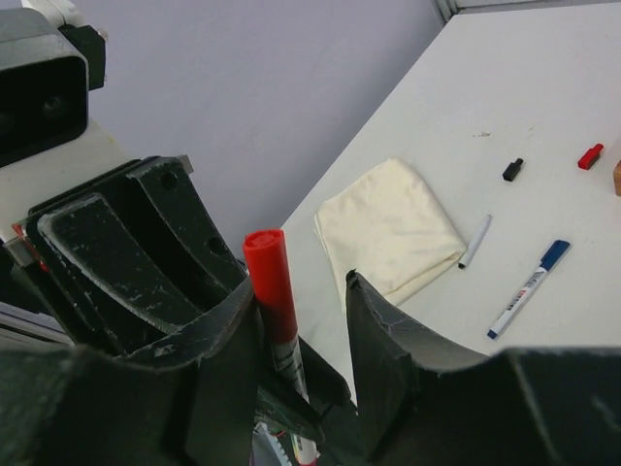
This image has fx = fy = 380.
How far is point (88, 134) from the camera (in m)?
0.15
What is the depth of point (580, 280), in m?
0.41
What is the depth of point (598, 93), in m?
0.51
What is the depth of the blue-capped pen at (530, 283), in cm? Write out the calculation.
True size ≈ 13.9 cm
Edge pixels: (489, 337), (564, 241)
Size in the image = √((564 - 489)² + (337 - 241)²) = 122 px
Distance = focal length × true size / size in the image = 380 × 13.9 / 122 = 43.3 cm
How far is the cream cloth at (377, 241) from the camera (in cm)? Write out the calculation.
True size ≈ 19.1 cm
Edge pixels: (332, 271), (437, 202)
Size in the image = √((437 - 332)² + (271 - 202)²) = 126 px
Distance = focal length × true size / size in the image = 380 × 19.1 / 126 = 57.6 cm
